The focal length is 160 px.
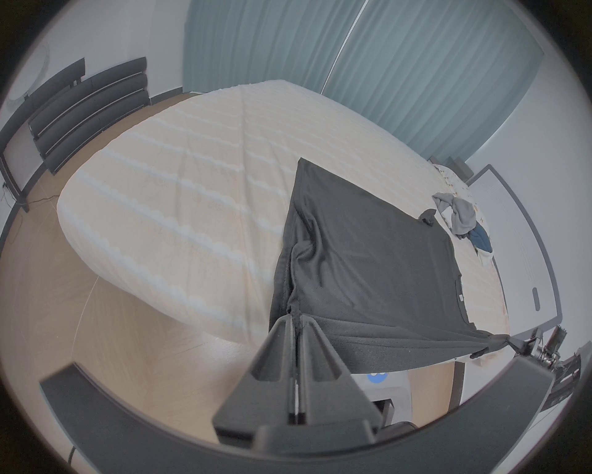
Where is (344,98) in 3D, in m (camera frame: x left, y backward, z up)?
(-0.447, -1.132, 1.251)

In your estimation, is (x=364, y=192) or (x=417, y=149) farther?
(x=417, y=149)

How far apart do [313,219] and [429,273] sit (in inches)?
12.86

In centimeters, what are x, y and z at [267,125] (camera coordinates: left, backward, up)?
(8.0, -41.3, 33.0)

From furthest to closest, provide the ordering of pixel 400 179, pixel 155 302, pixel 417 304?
1. pixel 400 179
2. pixel 417 304
3. pixel 155 302

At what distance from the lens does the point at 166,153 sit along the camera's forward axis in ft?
0.817

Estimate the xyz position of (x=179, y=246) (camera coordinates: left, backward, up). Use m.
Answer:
(0.149, -0.180, -0.013)

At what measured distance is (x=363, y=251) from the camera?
0.274 metres

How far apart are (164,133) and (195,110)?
16.7cm

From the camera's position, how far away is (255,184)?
280mm

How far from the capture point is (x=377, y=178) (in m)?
0.460

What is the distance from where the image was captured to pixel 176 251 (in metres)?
0.175

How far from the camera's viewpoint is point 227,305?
0.172 metres

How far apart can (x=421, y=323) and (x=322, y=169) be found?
0.392 meters

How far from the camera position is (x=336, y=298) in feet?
0.674

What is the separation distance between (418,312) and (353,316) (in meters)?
0.164

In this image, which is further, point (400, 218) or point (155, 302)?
point (400, 218)

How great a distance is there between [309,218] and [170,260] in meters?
0.215

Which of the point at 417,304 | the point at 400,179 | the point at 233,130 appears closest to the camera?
the point at 417,304

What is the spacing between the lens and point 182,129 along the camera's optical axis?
0.300m

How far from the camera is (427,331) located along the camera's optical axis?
0.695 feet

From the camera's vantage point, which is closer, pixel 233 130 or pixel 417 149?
pixel 233 130

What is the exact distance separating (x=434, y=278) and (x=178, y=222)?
54.5 centimetres
